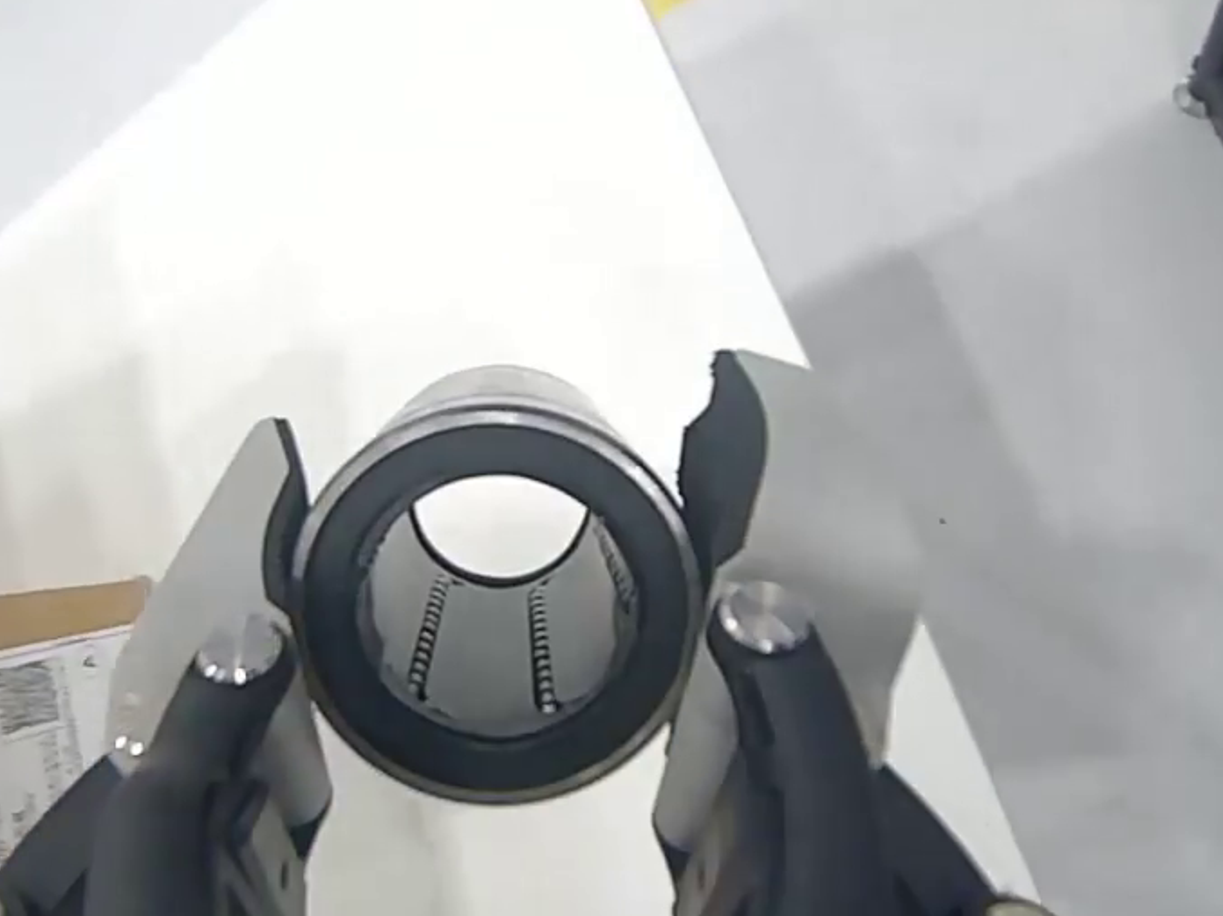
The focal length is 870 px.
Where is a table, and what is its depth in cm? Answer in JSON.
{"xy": [407, 109], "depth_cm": 32.3}
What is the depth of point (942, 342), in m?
0.783
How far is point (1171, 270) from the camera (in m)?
0.691
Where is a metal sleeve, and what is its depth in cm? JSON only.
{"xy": [499, 759], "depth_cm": 10.5}
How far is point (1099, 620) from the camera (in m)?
0.702
